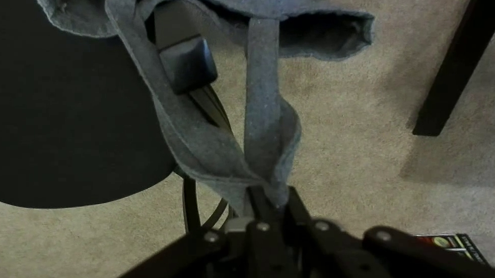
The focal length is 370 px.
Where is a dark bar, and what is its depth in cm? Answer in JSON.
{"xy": [444, 102], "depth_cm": 105.3}
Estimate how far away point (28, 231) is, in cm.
153.2
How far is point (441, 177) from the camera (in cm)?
127.2
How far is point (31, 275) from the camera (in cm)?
170.1
